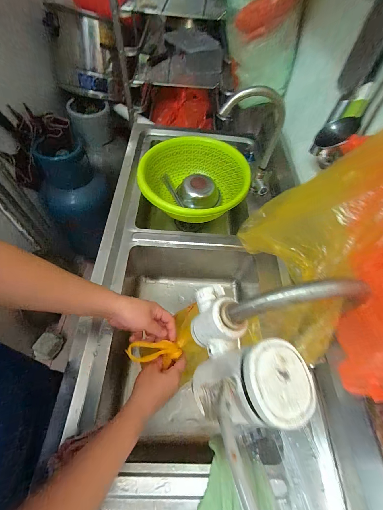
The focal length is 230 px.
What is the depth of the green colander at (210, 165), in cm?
75.7
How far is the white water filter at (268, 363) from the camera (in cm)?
22.1
